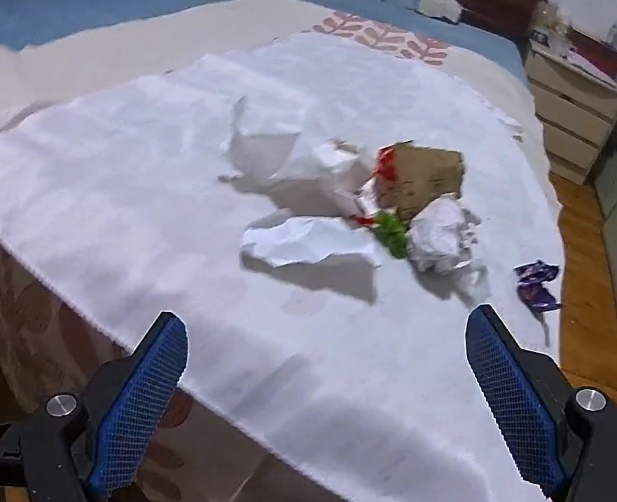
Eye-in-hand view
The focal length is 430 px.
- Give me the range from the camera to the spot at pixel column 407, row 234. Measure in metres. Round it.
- 0.30 metres
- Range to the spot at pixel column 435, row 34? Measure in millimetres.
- 1170 millimetres
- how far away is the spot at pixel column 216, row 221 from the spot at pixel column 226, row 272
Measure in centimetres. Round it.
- 5 centimetres
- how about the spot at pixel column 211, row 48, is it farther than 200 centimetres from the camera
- no
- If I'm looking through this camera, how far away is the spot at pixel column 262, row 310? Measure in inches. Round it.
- 9 inches
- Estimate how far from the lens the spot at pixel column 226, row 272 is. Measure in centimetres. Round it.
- 25 centimetres
